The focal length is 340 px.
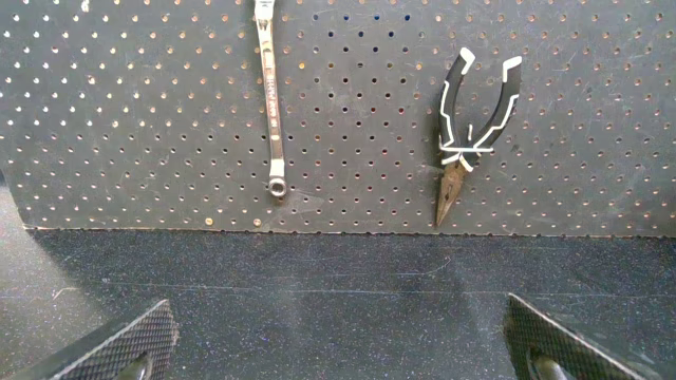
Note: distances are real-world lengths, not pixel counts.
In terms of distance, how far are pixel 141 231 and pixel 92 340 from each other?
33.3 centimetres

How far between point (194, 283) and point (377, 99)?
0.233 meters

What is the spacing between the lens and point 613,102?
0.305 meters

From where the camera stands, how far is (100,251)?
13.42 inches

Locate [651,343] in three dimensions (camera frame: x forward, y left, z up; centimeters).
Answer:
(25.3, -23.9, -11.4)

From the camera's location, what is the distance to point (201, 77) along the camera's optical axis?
1.009 ft

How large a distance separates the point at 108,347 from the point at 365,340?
0.692 feet

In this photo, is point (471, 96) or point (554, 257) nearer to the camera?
point (471, 96)

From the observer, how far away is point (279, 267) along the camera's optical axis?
323 millimetres

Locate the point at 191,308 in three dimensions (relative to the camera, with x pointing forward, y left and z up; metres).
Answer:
(0.281, 0.114, -0.097)

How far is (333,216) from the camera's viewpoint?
14.13 inches

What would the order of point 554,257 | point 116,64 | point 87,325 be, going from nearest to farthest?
point 87,325 → point 116,64 → point 554,257

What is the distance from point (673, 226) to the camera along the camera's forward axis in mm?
349

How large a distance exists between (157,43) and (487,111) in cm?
30.1

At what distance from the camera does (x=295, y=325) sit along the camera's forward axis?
0.877 feet

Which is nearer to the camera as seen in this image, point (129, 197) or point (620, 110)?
point (620, 110)

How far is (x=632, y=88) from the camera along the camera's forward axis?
0.984ft
